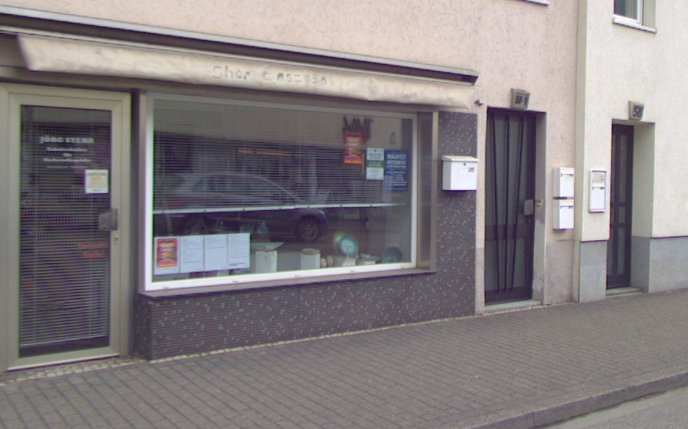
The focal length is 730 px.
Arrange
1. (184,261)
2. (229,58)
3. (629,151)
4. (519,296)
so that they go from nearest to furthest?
(229,58), (184,261), (519,296), (629,151)

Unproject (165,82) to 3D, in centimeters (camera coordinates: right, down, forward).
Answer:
(-139, -100, 582)

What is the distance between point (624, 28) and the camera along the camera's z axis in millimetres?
8838

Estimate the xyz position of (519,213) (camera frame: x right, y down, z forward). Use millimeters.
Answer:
(2026, -10, 8331)

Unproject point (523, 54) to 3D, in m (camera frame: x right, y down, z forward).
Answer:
(2.01, -1.72, 8.03)

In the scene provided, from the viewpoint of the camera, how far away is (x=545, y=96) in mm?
8272

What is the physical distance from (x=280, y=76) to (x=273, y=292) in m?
1.78

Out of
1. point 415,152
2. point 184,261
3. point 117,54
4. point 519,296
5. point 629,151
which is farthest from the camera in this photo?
point 629,151

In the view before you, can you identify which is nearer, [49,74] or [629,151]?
[49,74]

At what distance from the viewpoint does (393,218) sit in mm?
8012

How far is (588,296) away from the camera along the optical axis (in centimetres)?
868

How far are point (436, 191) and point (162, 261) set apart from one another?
282 centimetres

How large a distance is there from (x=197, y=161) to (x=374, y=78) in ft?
20.9

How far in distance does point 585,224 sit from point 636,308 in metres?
1.10

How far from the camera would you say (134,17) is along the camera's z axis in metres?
5.64

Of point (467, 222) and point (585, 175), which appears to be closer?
point (467, 222)

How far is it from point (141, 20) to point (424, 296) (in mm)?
3684

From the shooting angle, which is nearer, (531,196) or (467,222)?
(467,222)

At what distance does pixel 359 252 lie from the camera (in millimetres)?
7283

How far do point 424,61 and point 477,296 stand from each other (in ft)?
8.21

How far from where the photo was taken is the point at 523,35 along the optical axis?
8.02m

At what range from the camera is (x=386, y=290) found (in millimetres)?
7107

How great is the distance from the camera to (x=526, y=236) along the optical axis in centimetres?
847
